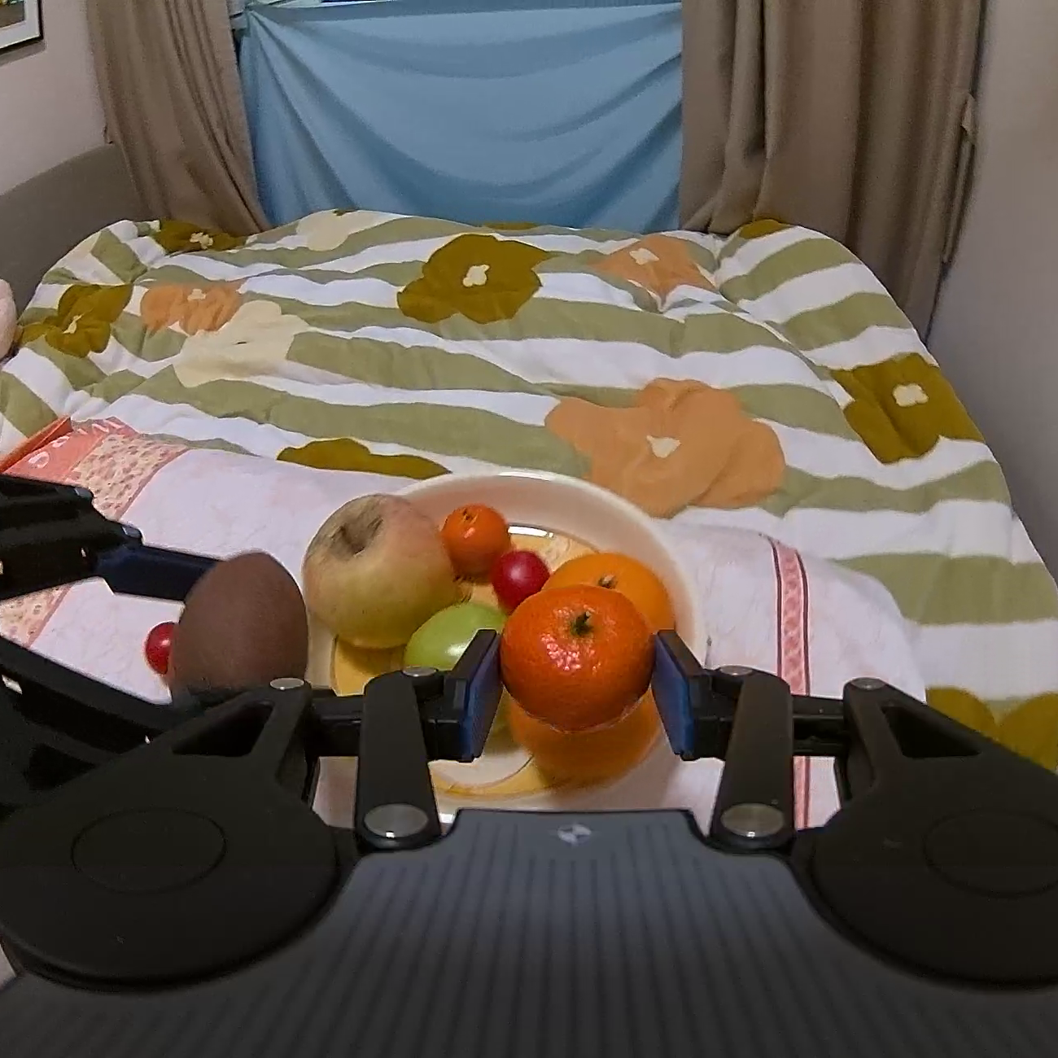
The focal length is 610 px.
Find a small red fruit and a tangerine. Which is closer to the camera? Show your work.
Small red fruit: pixel (520, 574), depth ≈ 30.0 cm
Tangerine: pixel (574, 648), depth ≈ 12.8 cm
Comparison: 12.8 < 30.0
Answer: tangerine
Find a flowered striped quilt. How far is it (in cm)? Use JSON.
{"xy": [746, 380], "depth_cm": 76.3}
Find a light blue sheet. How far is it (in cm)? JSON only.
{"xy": [474, 111], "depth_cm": 125.6}
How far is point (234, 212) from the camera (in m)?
1.329
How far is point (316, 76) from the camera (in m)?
1.190
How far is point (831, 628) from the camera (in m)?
0.304
